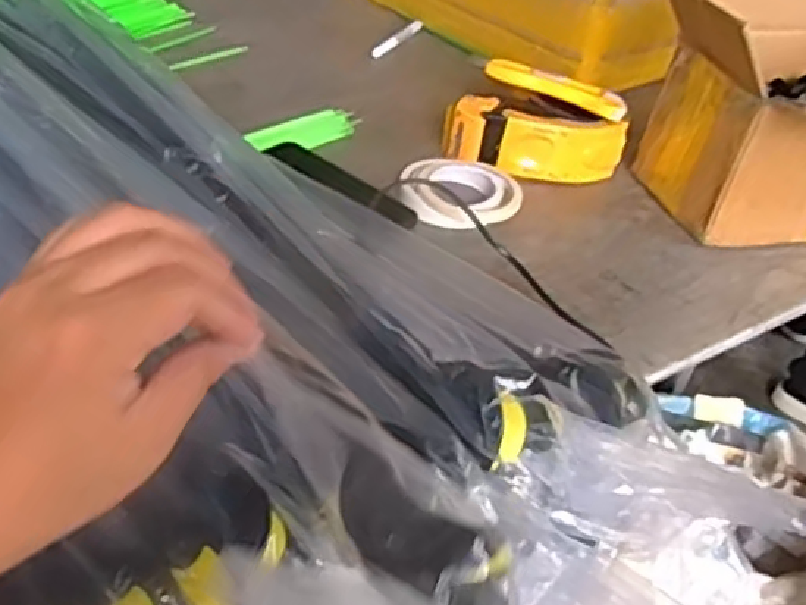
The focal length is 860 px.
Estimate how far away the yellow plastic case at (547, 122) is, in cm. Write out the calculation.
Edge pixels: (449, 106), (621, 158)
Physical size ≈ 17.6 cm
Size in pixels = √((621 - 449)² + (158 - 106)²) = 180 px
Distance from the camera = focal length · physical size / size in pixels = 860 · 17.6 / 180 = 84.1 cm
